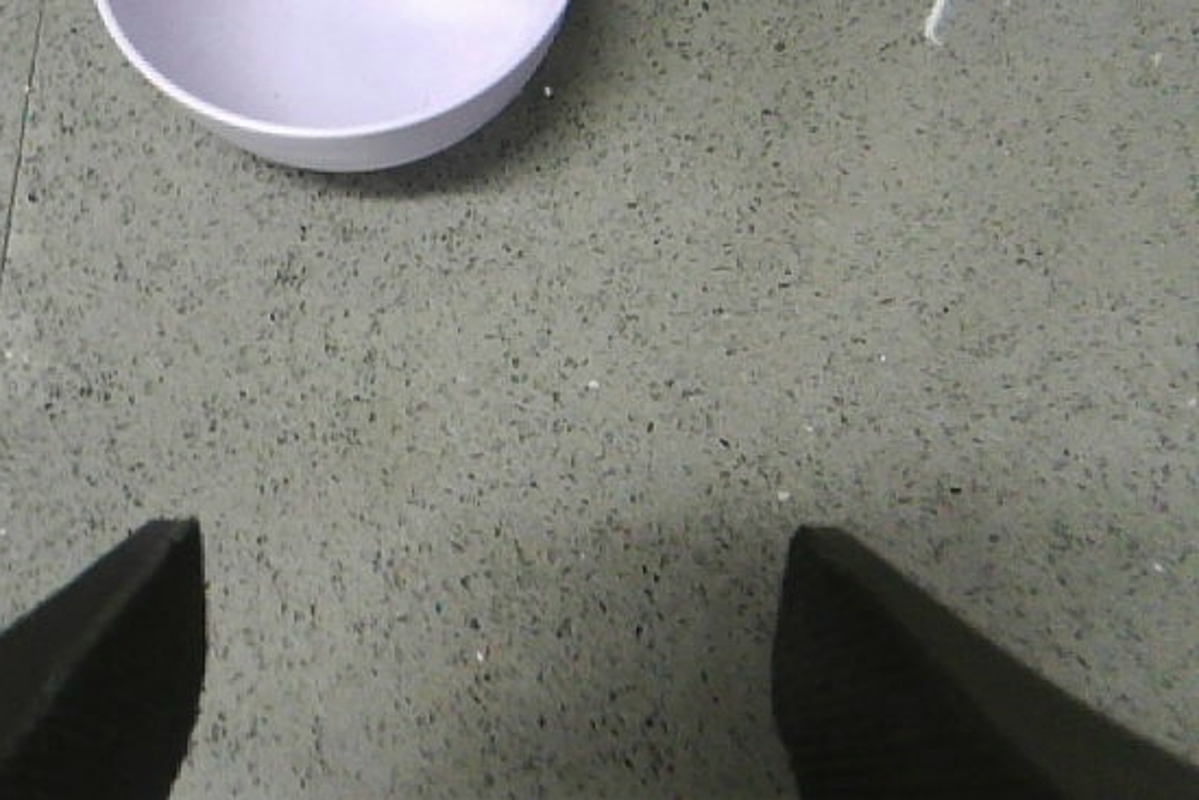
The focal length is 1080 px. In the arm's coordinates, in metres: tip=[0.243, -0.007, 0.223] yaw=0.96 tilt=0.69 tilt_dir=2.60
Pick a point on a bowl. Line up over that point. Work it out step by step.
Bowl: at (343, 5)
Going straight down, the gripper lands at: (518, 648)
Offset right in the picture ~ -0.057 m
Offset up in the picture ~ 0.195 m
Picture right, in the arm's axes = (cos(yaw), sin(yaw)) = (cos(0.96), sin(0.96)) = (0.574, 0.819)
Picture up, in the arm's axes = (-sin(yaw), cos(yaw)) = (-0.819, 0.574)
Move = offset right * picture right + offset up * picture up = -0.057 * (0.574, 0.819) + 0.195 * (-0.819, 0.574) = (-0.192, 0.065) m
Target = tip + move = (0.243, -0.007) + (-0.192, 0.065) = (0.051, 0.058) m
Distance to move = sqrt((-0.192)**2 + 0.065**2) = 0.203 m
Lined up before moving (within 0.02 m)? 0.203 >= 0.02, so no
